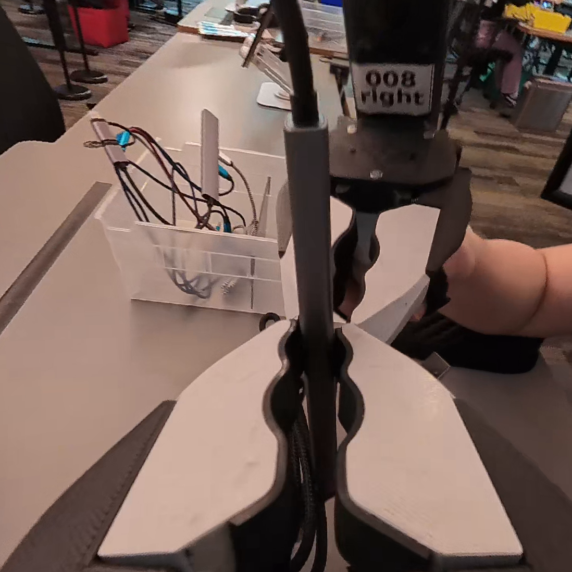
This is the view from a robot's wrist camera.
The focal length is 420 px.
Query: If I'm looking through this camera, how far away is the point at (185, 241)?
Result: Around 42cm.
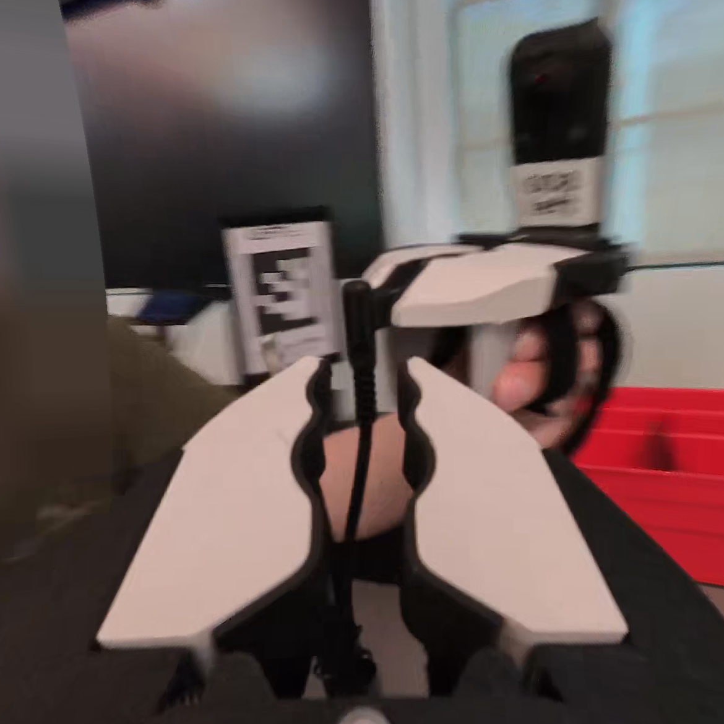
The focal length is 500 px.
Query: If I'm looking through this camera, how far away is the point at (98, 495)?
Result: Around 40cm.
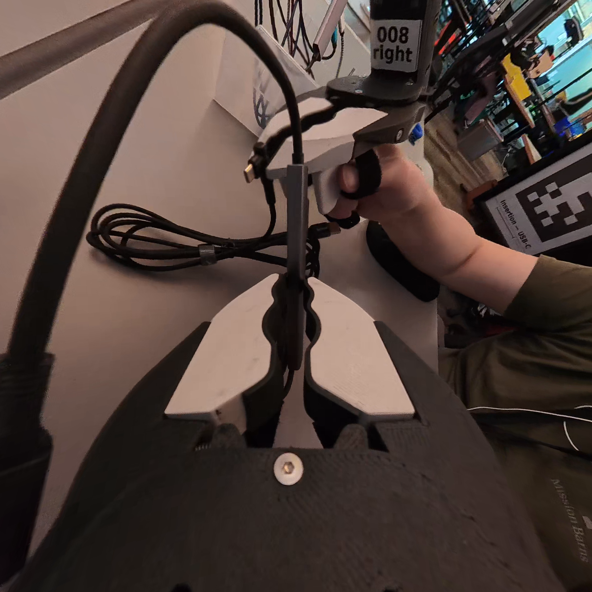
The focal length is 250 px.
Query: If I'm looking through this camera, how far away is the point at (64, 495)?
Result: Around 15cm.
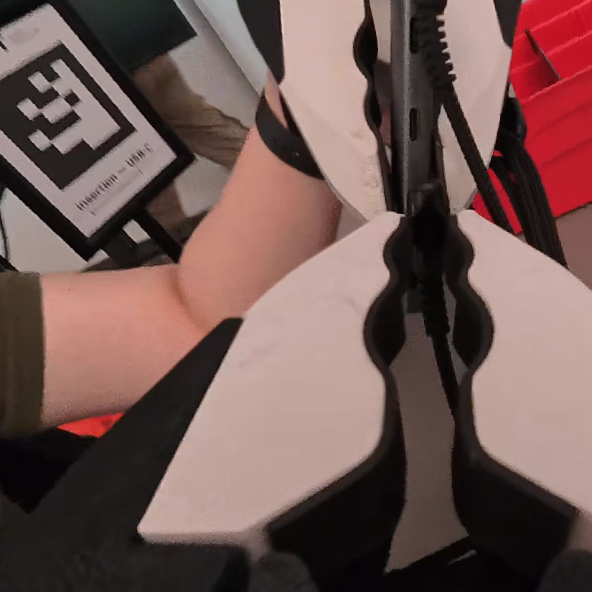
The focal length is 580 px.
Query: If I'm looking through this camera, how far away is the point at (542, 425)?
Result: Around 7cm.
